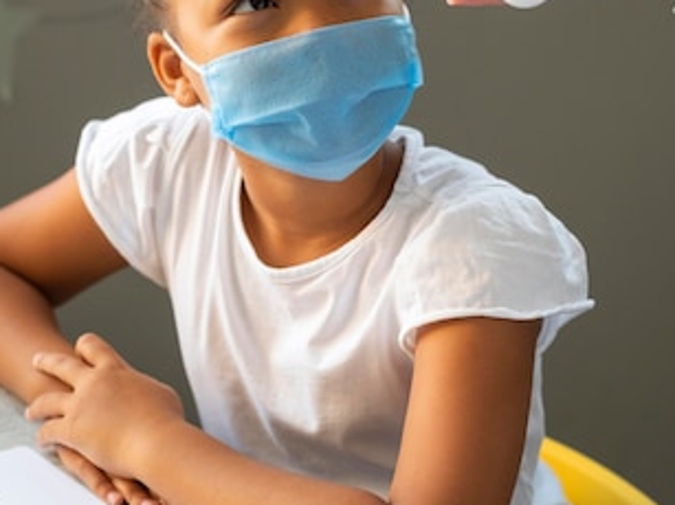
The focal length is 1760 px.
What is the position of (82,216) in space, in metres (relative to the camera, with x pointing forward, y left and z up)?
(1.60, 0.23, 0.03)

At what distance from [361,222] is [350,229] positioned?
0.03 ft

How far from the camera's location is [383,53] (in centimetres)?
134

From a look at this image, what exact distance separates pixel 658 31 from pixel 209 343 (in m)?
1.40

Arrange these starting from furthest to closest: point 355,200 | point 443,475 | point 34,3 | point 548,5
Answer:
point 548,5 > point 34,3 > point 355,200 > point 443,475

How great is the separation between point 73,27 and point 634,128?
1.01 m

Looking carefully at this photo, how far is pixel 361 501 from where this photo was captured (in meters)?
1.21

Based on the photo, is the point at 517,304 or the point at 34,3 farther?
the point at 34,3

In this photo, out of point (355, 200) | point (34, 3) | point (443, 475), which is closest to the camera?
point (443, 475)

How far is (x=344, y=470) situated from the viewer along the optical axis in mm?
1453

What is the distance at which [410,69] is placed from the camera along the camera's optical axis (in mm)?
1354

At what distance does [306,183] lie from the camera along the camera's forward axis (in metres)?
1.41

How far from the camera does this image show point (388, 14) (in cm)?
135

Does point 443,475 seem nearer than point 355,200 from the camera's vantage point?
Yes

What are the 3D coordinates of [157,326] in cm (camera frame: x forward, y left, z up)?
(227, 23, -9)

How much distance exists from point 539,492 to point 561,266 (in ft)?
0.82

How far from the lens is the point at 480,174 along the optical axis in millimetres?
1420

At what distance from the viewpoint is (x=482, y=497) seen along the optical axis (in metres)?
1.22

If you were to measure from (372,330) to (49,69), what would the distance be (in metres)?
0.85

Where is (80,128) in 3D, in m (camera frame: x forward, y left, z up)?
(2.13, 0.31, 0.15)

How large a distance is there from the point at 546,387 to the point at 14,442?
4.87 feet

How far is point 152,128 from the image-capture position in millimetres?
1577

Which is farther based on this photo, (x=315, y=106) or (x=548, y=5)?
(x=548, y=5)
